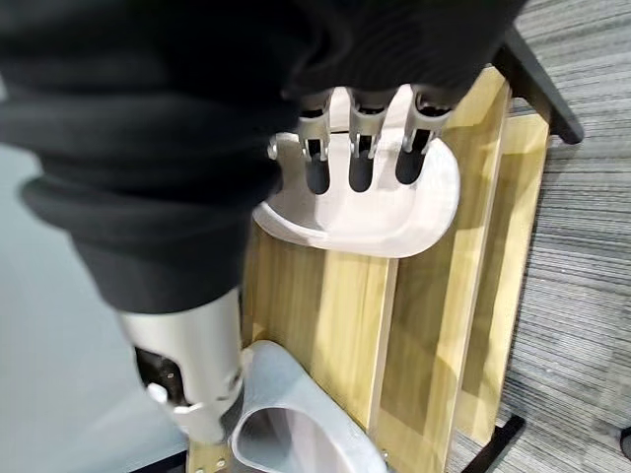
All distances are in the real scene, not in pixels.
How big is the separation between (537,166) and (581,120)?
13.3 centimetres

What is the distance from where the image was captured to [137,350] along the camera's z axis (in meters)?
0.061

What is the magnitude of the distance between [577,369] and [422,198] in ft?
1.722

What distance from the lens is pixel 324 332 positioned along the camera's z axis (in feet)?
1.058

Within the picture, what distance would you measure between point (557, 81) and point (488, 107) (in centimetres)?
30.5

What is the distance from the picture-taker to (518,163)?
0.481 meters

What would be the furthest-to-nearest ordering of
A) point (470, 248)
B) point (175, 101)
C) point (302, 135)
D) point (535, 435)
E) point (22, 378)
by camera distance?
1. point (535, 435)
2. point (470, 248)
3. point (22, 378)
4. point (302, 135)
5. point (175, 101)

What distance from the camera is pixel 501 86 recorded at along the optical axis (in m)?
0.345

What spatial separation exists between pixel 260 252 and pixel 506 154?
414 mm

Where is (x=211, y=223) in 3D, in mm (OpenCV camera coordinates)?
(-15, -5, 52)

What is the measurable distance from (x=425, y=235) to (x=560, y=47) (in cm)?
57.1

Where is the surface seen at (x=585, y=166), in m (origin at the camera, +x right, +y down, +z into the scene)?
(0.456, -0.139, 0.498)

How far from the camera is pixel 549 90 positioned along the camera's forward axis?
0.360 metres

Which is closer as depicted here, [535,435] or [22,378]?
[22,378]

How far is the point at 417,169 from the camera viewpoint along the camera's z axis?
15.6 centimetres

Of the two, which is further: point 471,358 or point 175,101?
point 471,358

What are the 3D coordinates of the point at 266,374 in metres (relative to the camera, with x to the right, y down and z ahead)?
(-0.037, 0.130, 0.326)

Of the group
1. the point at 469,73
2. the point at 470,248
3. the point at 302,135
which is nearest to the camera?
the point at 469,73

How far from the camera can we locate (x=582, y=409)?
49.8 cm

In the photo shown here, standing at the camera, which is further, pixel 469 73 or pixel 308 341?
pixel 308 341

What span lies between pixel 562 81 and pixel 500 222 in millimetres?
268

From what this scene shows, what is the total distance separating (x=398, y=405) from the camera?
0.439m

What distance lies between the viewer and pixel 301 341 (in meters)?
0.352
